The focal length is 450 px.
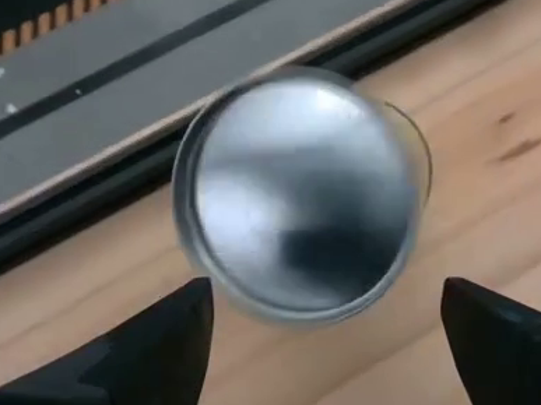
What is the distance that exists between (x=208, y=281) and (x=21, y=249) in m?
0.170

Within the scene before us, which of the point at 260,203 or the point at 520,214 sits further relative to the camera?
the point at 520,214

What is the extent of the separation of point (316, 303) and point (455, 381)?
11.6 centimetres

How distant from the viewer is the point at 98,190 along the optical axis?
0.234 m

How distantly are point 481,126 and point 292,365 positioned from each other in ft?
0.508

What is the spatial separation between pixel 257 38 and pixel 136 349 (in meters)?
1.494

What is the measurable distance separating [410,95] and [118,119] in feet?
4.200

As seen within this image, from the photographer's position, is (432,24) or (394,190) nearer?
(394,190)

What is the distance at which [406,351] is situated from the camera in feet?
0.628

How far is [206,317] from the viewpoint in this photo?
0.310ft

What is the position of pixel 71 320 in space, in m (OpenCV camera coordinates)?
(-0.095, 0.057, 0.221)

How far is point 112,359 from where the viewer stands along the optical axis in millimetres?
66

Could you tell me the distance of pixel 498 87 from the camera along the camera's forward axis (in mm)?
242

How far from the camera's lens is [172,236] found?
0.762 feet

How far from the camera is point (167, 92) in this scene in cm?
141.6

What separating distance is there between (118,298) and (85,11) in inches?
65.45

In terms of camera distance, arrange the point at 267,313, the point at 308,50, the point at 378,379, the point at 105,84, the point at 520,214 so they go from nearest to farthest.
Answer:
the point at 267,313 → the point at 378,379 → the point at 520,214 → the point at 308,50 → the point at 105,84

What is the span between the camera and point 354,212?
0.367 ft

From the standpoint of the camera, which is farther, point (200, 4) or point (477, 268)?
point (200, 4)

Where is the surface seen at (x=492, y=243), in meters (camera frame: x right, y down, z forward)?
(0.104, 0.019, 0.206)

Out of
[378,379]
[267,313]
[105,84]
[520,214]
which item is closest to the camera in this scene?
[267,313]

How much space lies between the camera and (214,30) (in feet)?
4.939

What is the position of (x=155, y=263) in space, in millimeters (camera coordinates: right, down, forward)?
(-57, 30, 228)
